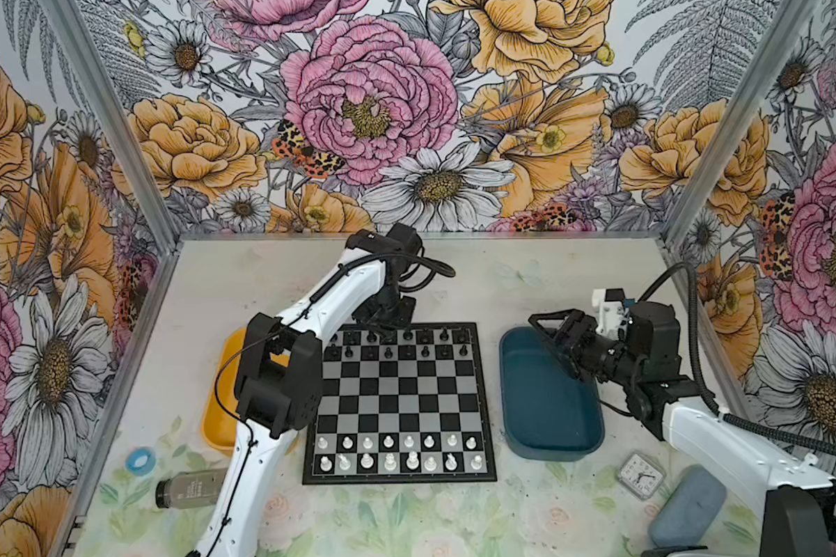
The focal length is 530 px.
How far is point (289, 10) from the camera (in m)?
0.890
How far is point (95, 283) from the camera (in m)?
0.982
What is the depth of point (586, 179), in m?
1.164
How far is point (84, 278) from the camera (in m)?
0.949
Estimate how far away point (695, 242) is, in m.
1.202
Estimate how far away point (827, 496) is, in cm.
46.1
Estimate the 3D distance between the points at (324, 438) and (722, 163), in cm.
96.2
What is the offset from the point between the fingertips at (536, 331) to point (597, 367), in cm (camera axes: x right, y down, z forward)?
6.0, 4.3, -10.9
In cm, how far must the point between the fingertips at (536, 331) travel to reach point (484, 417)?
18.4
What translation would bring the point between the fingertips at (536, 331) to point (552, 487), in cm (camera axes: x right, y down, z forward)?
2.6, 25.7, 0.0
